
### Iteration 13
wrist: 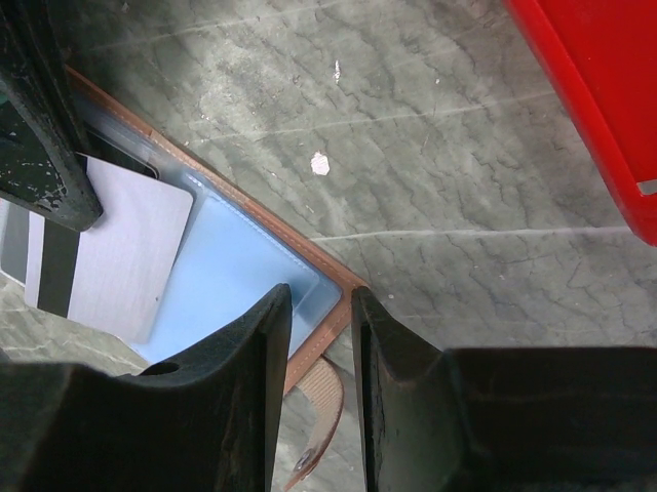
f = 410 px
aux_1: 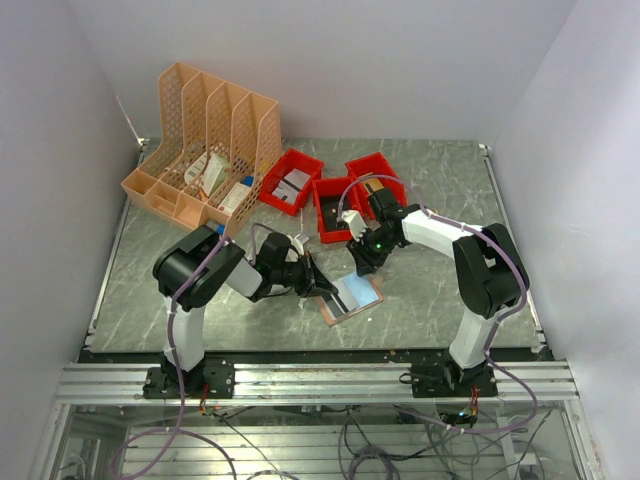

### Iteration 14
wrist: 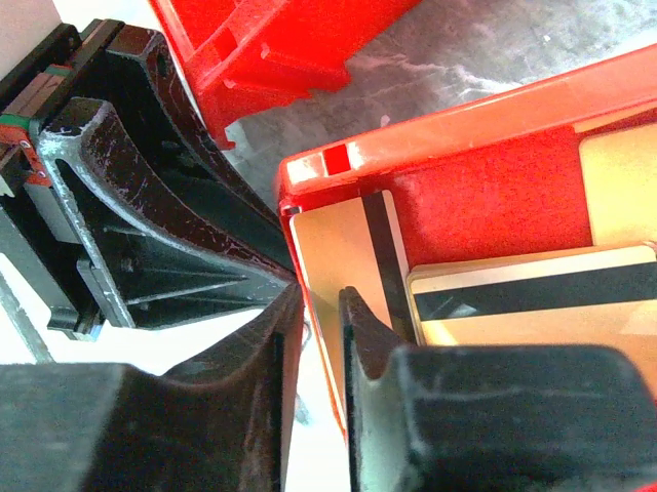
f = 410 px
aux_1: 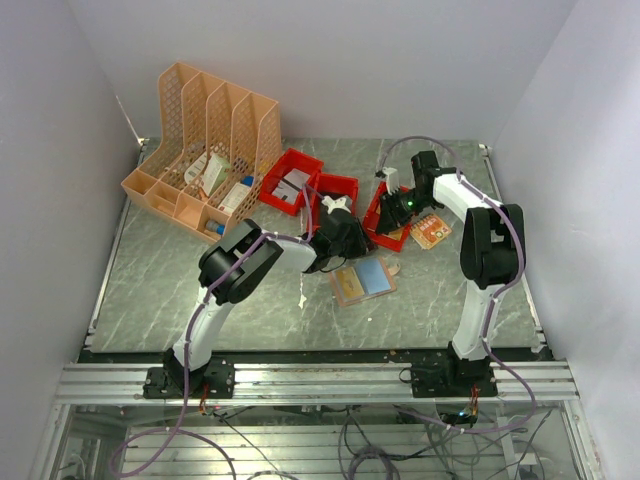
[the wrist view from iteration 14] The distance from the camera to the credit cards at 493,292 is 15.5 cm.
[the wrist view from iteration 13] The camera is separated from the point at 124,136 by 15.0 cm.
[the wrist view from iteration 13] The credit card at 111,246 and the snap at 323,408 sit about 11.1 cm from each other.
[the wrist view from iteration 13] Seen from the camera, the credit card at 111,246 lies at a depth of 15.6 cm.
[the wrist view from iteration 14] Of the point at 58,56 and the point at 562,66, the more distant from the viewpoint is the point at 562,66.
